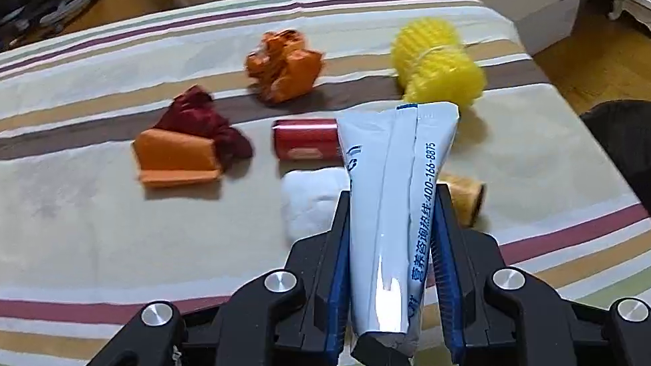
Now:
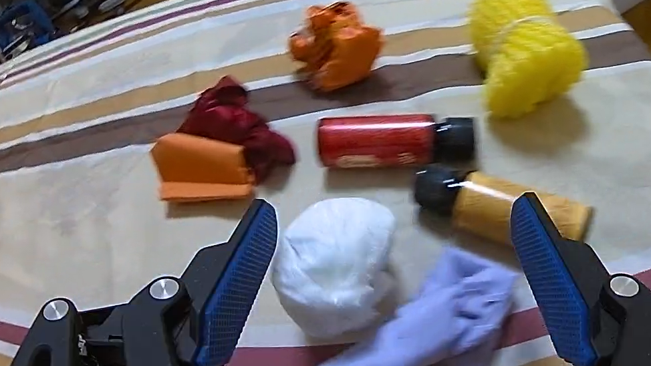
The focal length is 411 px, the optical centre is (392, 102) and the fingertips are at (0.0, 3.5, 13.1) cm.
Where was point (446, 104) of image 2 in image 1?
[374, 113]
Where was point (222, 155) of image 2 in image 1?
[196, 147]
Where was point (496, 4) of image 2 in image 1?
[415, 36]
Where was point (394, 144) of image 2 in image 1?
[334, 141]
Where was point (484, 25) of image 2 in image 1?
[404, 52]
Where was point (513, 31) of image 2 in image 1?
[427, 57]
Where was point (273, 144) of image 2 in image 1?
[237, 140]
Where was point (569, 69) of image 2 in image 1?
[470, 86]
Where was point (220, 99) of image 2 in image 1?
[192, 103]
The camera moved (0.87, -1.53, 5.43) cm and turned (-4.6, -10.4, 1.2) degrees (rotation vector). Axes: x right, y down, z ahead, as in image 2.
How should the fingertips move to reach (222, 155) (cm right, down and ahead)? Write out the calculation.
Match in image 1: (196, 147)
Lens distortion: too large to triangulate
Depth: about 17.6 cm
Right of the camera: about -7.8 cm
Down from the camera: about 2.5 cm
From the fingertips = (right, down, depth) - fingertips = (-7.8, 2.5, 17.6) - (0.0, 3.5, 13.1) = (-7.8, -1.0, 4.5) cm
Between the fingers? no
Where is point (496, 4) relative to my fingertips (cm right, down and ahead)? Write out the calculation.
Match in image 1: (415, 36)
Lens distortion: small
With the camera's turn undone = (415, 36) rotated by (4.6, 10.4, -1.2) degrees = (491, -2)
Parallax in y = -2 - 4 = -6 px, too small to triangulate
Depth: about 20.2 cm
Right of the camera: about 5.3 cm
Down from the camera: about -5.0 cm
From the fingertips = (right, down, depth) - fingertips = (5.3, -5.0, 20.2) - (0.0, 3.5, 13.1) = (5.3, -8.5, 7.1) cm
Between the fingers? no
